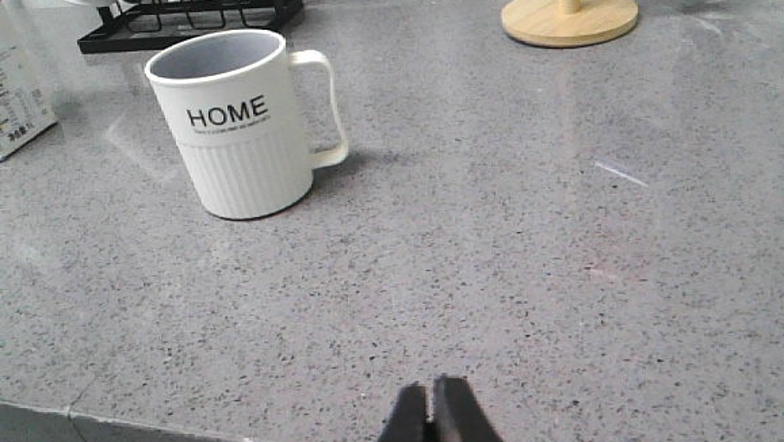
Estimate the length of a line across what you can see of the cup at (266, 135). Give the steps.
Real size ≈ 11.6 cm
Endpoints: (222, 32), (295, 201)
Size in pixels = √((295 - 222)² + (201 - 32)²) = 184 px
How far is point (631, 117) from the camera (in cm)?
48.0
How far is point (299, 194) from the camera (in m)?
0.438
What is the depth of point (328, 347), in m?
0.326
